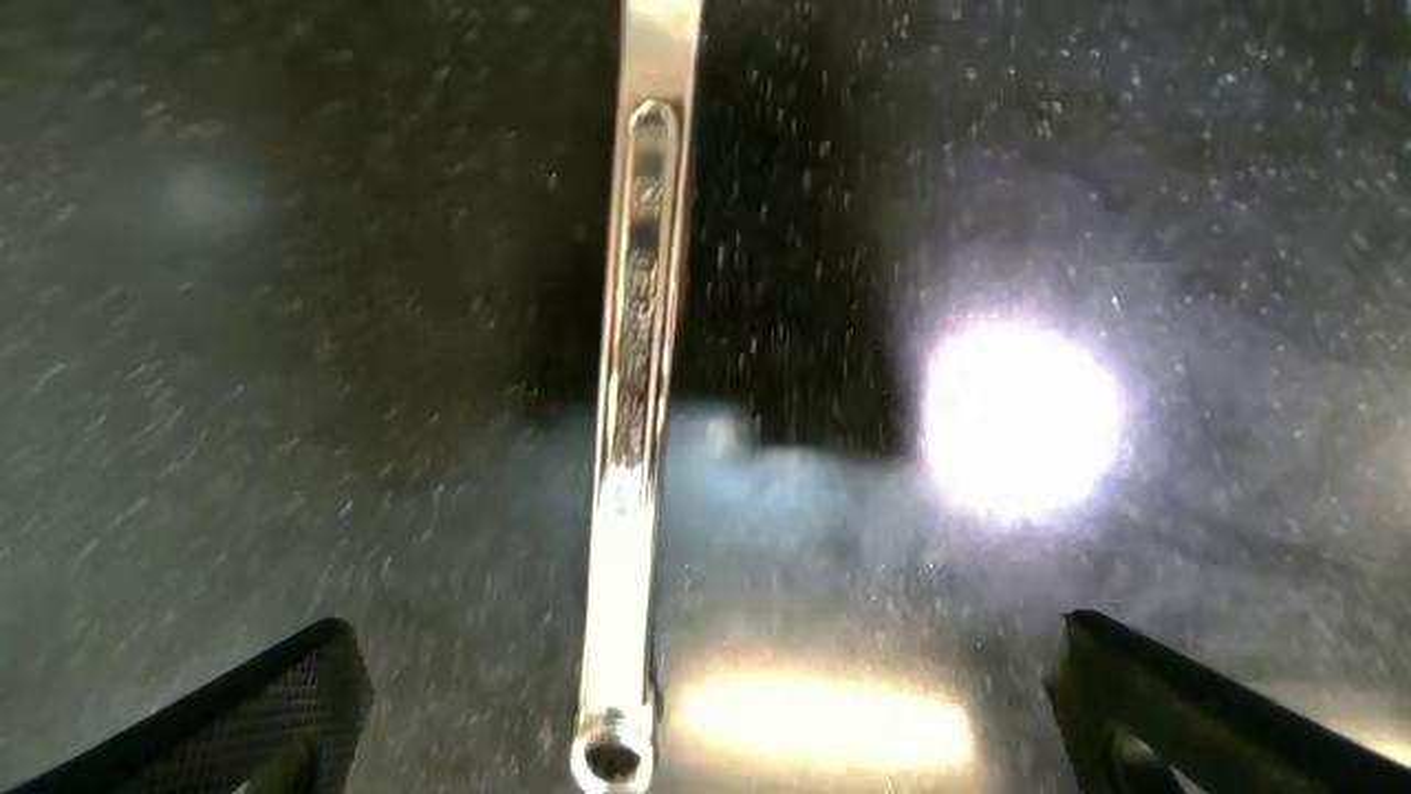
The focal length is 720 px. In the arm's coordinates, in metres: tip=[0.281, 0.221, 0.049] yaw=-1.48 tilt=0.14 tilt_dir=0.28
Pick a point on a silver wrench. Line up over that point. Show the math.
Silver wrench: pixel (629, 442)
Going straight down, the gripper lands at: (706, 497)
Error right in the picture: about -0.015 m
Error up in the picture: about 0.010 m
Picture right, in the arm's axes = (cos(yaw), sin(yaw)) = (cos(-1.48), sin(-1.48)) = (0.091, -0.996)
Picture up, in the arm's axes = (-sin(yaw), cos(yaw)) = (0.996, 0.091)
Move = error right * picture right + error up * picture up = -0.015 * (0.091, -0.996) + 0.010 * (0.996, 0.091) = (0.009, 0.016) m
Target = tip + move = (0.281, 0.221) + (0.009, 0.016) = (0.290, 0.237) m
Distance to move = sqrt(0.009^2 + 0.016^2) = 0.018 m
Lined up to begin with (within 0.02 m)? 0.018 < 0.02, so yes
